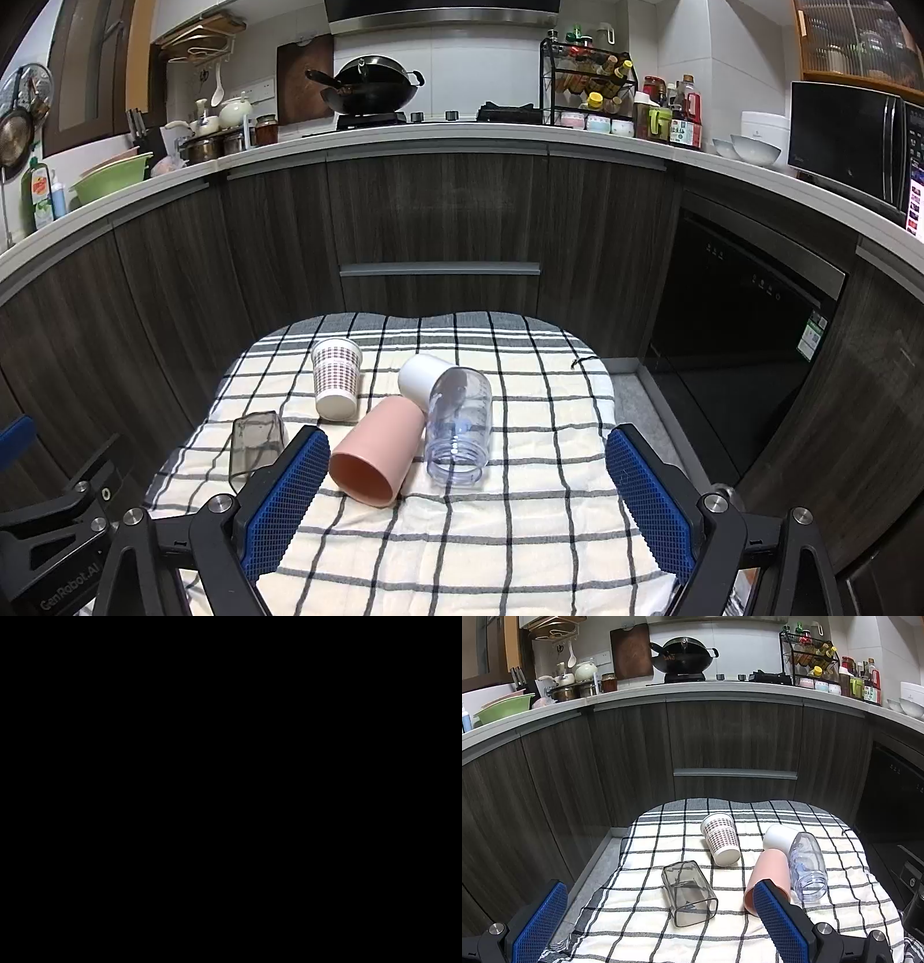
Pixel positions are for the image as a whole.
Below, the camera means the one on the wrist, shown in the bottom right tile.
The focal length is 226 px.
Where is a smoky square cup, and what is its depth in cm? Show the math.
Position in the image: (689, 893)
Endpoints: (668, 898), (711, 886)
Size in pixels = sqrt((711 - 668)^2 + (898 - 886)^2) = 45 px
True size ≈ 6.6 cm
Depth = focal length * true size / size in pixels = 226 * 6.6 / 45 = 33.1 cm
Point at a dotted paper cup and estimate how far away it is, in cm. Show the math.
Position in the image: (721, 838)
Endpoints: (707, 844), (736, 833)
Size in pixels = sqrt((736 - 707)^2 + (844 - 833)^2) = 31 px
True size ≈ 6.2 cm
Depth = focal length * true size / size in pixels = 226 * 6.2 / 31 = 45.2 cm
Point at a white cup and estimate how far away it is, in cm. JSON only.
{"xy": [778, 837], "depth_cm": 39.2}
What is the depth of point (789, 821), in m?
0.516
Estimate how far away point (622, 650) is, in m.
1.215
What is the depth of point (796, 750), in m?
0.850
